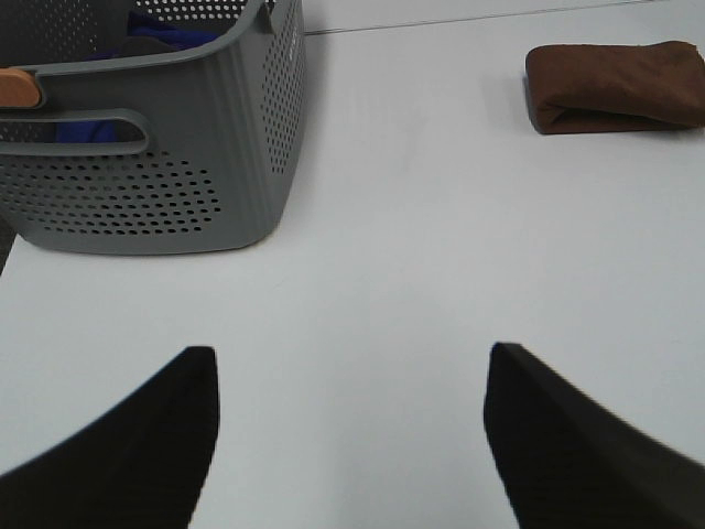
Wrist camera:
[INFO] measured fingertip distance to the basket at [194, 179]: 30 centimeters
